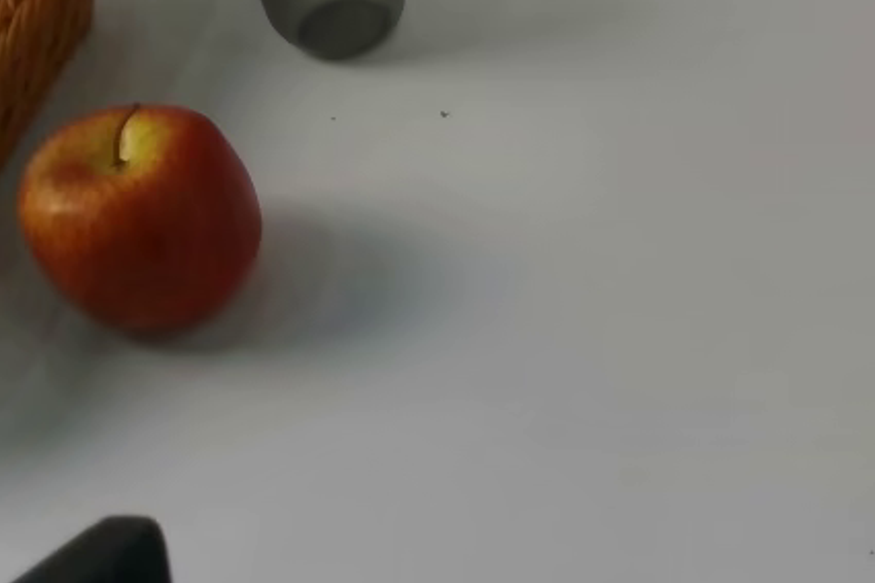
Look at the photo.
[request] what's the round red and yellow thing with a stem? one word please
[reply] apple
[request] am i left of the red apple at pixel (x=141, y=217)
Answer yes or no.
[reply] no
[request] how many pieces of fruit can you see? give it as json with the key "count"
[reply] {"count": 1}
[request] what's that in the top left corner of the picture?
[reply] it's part of something brown and woven, like a wicker basket.
